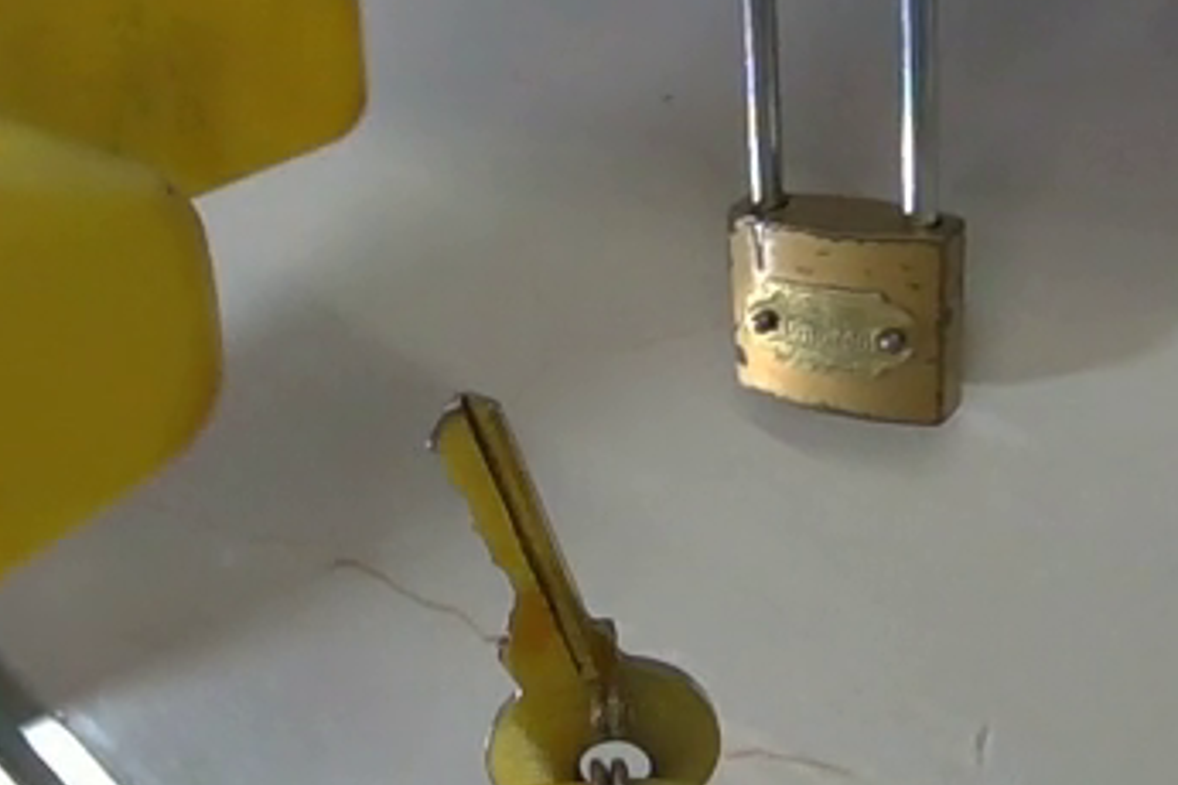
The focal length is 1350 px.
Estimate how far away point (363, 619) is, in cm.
22.8
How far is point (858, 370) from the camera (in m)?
0.170
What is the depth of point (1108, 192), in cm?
16.9
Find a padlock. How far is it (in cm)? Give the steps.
Position in the image: (845, 281)
Endpoints: (749, 119), (933, 119)
Span in pixels = 933 − 749 = 184 px
True span ≈ 2.3 cm
Distance from the camera = focal length × true span / span in pixels = 1350 × 2.3 / 184 = 16.9 cm
